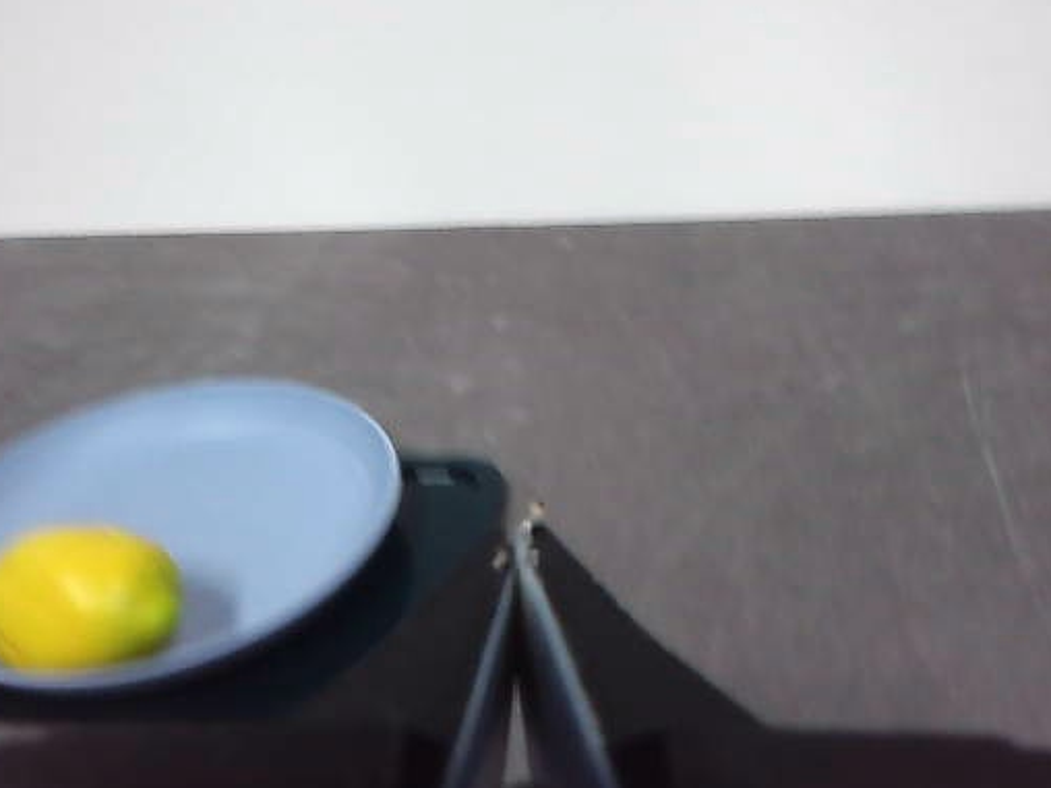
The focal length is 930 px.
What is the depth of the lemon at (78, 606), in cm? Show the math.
Actual span ≈ 4.9 cm
Opposite edges: (78, 528), (78, 671)
Apparent span = 671 − 528 = 143 px
Depth = focal length × actual span / apparent span = 930 × 4.9 / 143 = 31.9 cm
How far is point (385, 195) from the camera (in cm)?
76.4
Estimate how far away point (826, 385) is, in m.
0.510
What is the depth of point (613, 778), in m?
0.073
